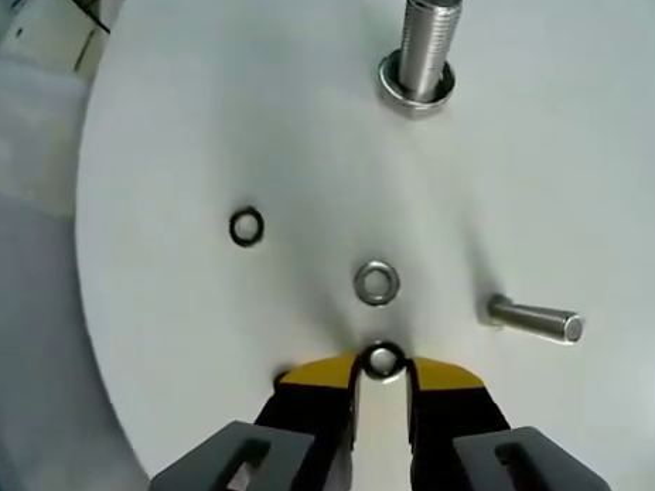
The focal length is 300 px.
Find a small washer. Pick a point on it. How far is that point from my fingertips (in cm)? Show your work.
Where the fingertips would meet: at (378, 367), depth ~ 12.5 cm
Small washer: at (377, 282), depth ~ 12.6 cm
Ahead = object depth - fingertip depth = 12.6 - 12.5 = 0.1 cm
Right of the fingertips ~ -0.1 cm
Down from the fingertips ~ -4.0 cm
Total distance = sqrt(ahead**2 + right**2 + down**2) = sqrt(0.1**2 + (-0.1)**2 + (-4.0)**2) = 4.0 cm
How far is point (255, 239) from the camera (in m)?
0.129
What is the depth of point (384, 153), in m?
0.136
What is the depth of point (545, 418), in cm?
11.5
